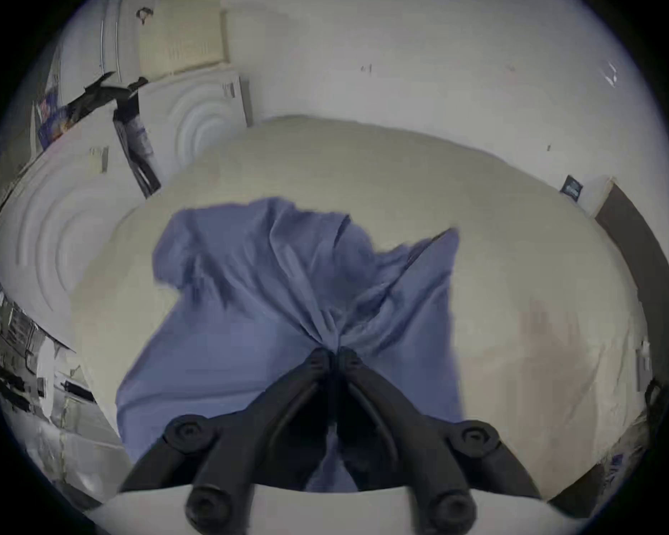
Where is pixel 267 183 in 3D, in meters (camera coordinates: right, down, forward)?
(-0.134, -0.167, 0.371)

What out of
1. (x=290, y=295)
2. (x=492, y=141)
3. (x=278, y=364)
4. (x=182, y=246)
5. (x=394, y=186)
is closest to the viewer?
(x=278, y=364)

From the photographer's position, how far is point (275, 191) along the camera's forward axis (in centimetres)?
35.2

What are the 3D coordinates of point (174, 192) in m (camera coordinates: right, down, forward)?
(-0.401, -0.188, 0.386)

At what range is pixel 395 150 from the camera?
520mm

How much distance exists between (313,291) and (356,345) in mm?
73

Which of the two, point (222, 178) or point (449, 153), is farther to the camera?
point (449, 153)

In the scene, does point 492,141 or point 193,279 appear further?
point 492,141

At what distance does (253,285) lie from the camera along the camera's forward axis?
21.8 cm

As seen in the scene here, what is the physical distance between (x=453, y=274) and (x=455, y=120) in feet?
2.873

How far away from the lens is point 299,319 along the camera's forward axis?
199 mm

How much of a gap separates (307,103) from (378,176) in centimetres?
77.5

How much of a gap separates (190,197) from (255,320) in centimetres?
35.3

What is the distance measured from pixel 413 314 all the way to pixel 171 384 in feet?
0.898

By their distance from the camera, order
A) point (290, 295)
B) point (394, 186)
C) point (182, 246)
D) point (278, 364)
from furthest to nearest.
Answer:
point (394, 186)
point (182, 246)
point (290, 295)
point (278, 364)

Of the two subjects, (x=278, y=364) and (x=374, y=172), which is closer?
(x=278, y=364)

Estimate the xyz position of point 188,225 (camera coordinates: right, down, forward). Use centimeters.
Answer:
(-25.1, -7.3, 28.7)

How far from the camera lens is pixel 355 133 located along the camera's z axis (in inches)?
24.59

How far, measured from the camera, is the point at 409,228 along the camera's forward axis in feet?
0.956

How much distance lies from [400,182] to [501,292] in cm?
28.0

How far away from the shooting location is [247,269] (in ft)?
0.756

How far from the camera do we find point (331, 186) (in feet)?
1.182

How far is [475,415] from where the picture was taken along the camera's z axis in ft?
0.450
